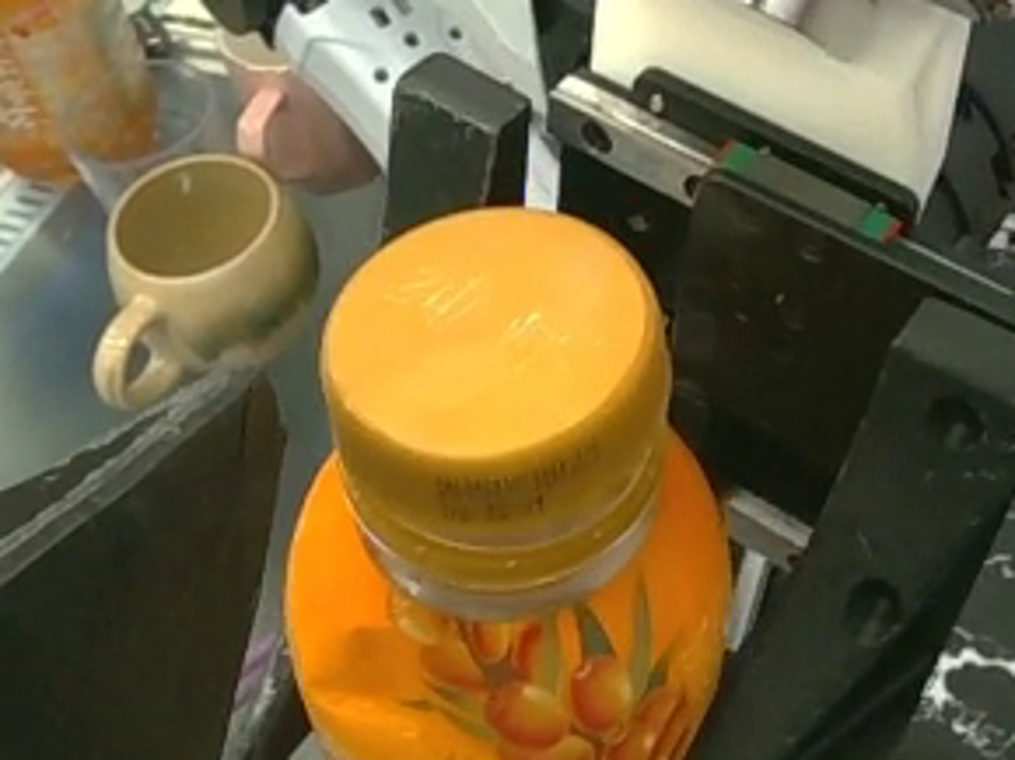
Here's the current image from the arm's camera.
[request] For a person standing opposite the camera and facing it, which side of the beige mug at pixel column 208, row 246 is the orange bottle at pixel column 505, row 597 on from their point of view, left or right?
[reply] Left.
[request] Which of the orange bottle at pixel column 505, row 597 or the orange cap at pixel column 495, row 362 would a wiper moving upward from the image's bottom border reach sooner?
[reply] The orange bottle.
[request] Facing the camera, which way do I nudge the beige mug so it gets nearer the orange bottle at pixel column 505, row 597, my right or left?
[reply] Left.
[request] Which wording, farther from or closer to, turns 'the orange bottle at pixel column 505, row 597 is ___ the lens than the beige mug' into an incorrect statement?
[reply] Farther from.
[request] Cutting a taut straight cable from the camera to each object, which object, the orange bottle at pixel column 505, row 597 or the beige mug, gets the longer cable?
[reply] The beige mug.
